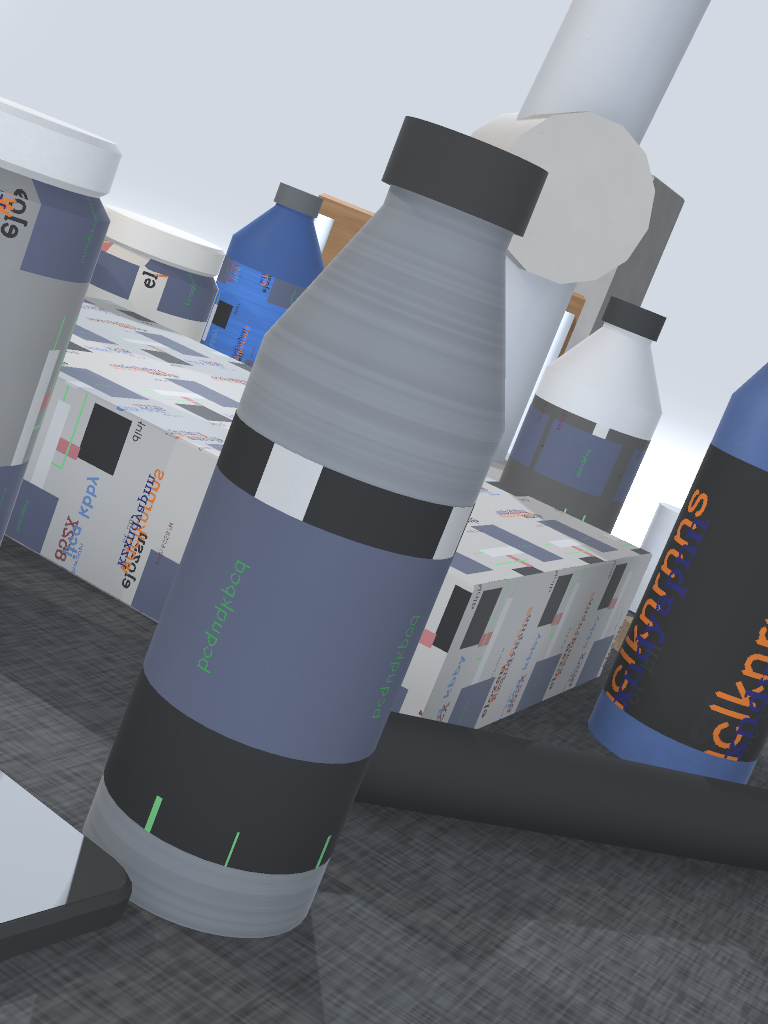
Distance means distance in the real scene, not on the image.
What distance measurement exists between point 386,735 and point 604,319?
0.397 metres

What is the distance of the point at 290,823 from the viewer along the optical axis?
278 mm

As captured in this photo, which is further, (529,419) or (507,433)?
(507,433)

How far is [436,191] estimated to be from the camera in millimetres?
261

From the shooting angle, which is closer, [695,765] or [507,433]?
[695,765]

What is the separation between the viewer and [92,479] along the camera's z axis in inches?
17.82

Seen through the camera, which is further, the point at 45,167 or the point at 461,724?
the point at 461,724

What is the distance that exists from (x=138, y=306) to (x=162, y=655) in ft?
1.473

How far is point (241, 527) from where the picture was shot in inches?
10.55

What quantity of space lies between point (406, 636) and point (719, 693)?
9.05 inches

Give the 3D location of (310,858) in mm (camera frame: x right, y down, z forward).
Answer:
(-15, 71, 286)

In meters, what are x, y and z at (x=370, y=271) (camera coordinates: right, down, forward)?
(-0.003, -0.045, 0.264)

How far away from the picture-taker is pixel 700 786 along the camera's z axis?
1.343 feet

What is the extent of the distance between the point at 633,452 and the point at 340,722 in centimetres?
45.1

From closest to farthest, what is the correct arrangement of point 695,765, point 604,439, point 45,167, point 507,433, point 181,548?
point 45,167 < point 181,548 < point 695,765 < point 604,439 < point 507,433

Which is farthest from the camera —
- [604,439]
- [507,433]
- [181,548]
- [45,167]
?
[507,433]

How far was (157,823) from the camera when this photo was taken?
0.909 feet

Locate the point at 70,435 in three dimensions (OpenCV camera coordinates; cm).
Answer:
(-10.2, -2.5, 45.6)

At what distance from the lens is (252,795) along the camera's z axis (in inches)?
10.76

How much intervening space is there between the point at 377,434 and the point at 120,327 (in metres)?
0.381

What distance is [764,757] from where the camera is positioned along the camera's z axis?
22.19 inches

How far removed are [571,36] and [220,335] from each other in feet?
0.930

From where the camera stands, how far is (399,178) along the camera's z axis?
265mm
